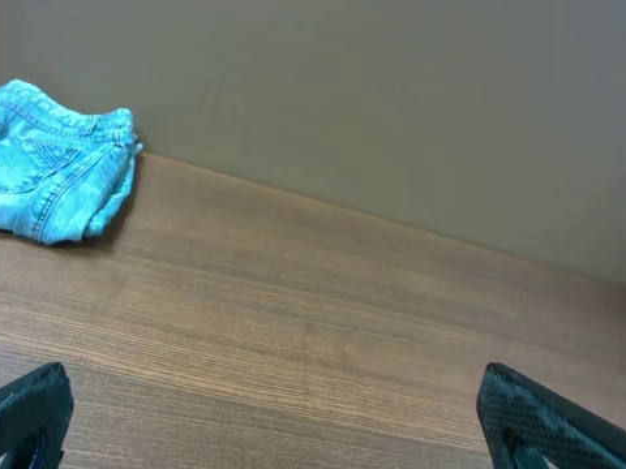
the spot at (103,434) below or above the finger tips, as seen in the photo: below
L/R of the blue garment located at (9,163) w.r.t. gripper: left
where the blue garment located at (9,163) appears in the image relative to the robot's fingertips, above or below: above
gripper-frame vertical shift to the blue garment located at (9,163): 4.8 cm down
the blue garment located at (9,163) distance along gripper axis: 33.9 cm
